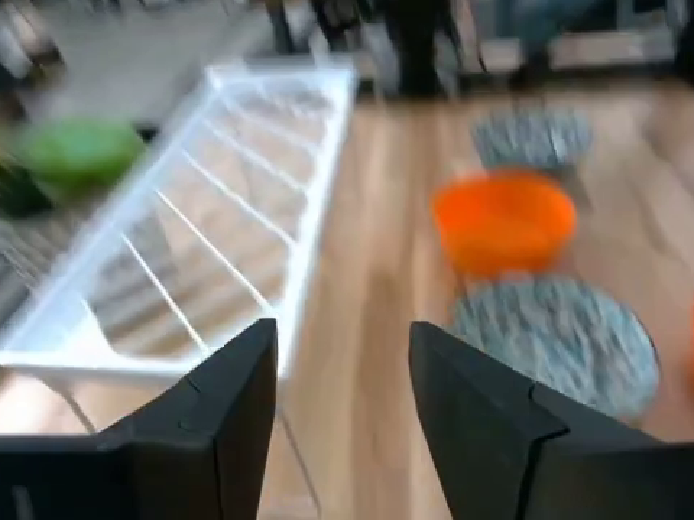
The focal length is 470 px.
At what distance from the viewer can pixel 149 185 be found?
319 millimetres

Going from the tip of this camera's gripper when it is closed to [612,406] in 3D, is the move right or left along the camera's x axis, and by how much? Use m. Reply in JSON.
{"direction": "right", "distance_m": 0.147}

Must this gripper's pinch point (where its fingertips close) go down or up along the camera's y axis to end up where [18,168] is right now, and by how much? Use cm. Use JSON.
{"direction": "up", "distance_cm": 8.9}

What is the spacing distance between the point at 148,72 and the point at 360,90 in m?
2.734

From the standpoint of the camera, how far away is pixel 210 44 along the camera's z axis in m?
3.236

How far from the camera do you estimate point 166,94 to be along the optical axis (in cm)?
266.0

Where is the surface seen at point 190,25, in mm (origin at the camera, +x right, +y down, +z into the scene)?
(-1244, -1860, 3610)

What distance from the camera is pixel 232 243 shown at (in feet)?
1.635

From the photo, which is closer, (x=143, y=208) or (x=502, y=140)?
(x=143, y=208)

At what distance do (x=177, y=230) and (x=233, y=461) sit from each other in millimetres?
502

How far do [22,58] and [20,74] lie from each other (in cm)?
12.1

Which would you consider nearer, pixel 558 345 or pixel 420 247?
pixel 558 345

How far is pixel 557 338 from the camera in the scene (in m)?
0.354

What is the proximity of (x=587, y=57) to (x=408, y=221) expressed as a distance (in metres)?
0.491

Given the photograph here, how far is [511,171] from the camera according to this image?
508 mm

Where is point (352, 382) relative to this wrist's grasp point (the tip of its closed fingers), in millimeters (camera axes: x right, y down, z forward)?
(2, 73, 248)

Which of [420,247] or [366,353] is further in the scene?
[420,247]

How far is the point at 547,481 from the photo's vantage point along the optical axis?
5.9 cm

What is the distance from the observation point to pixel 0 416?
14.09 inches

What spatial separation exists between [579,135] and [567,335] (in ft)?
0.878

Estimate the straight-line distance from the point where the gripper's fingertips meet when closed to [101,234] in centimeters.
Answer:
22.6

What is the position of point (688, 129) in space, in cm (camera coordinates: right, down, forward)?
(39.4, -15.1, 57.1)

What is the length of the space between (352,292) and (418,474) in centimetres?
17.1

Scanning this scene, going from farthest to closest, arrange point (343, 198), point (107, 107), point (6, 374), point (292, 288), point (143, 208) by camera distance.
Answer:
point (107, 107) > point (343, 198) > point (6, 374) > point (143, 208) > point (292, 288)

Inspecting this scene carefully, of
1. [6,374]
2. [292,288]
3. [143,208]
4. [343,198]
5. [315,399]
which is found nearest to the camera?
[292,288]

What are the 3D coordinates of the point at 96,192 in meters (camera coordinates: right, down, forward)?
(-0.198, -0.053, 0.353)

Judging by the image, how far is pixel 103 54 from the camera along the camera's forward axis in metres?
3.368
